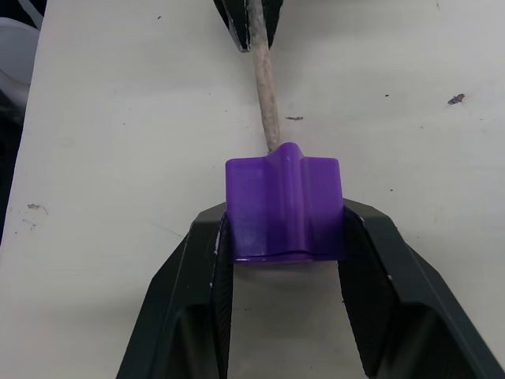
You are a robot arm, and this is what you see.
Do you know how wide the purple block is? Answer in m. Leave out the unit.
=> 0.031
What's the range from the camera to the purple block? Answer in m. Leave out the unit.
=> 0.079
